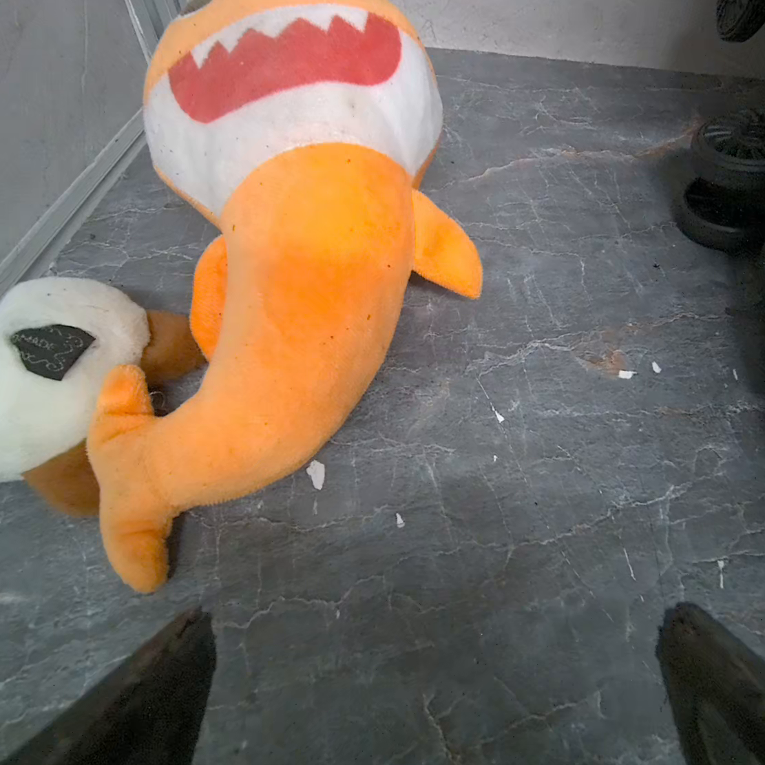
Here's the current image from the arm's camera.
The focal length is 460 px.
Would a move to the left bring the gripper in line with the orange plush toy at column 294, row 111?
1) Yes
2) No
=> 1) Yes
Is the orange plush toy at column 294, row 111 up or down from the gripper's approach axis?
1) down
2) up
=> 2) up
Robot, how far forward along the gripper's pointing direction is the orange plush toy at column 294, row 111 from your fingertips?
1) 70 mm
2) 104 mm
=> 2) 104 mm
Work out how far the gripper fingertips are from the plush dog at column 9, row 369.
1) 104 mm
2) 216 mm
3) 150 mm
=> 3) 150 mm
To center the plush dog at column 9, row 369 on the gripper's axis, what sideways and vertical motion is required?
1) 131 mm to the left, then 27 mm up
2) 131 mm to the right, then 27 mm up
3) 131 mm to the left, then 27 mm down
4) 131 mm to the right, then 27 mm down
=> 1) 131 mm to the left, then 27 mm up
